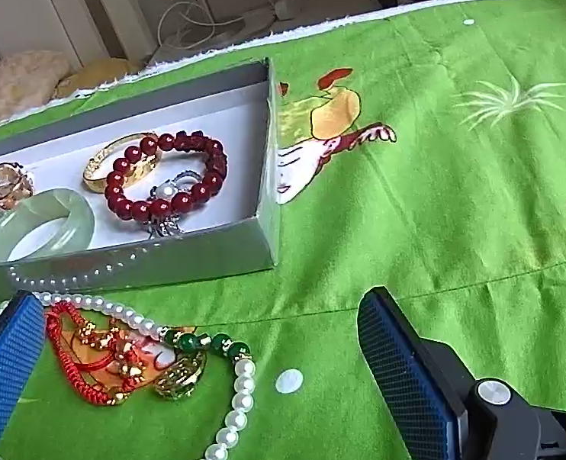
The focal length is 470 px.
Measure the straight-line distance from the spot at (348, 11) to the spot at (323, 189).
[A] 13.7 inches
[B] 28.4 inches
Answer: B
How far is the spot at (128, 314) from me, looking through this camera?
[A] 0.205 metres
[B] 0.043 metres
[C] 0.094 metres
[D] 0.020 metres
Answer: A
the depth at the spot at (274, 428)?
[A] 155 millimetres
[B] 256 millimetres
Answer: A
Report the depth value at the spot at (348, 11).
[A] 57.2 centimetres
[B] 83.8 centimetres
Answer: B
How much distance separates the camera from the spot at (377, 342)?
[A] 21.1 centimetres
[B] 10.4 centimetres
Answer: B
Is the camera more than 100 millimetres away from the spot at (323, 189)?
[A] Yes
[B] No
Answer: A
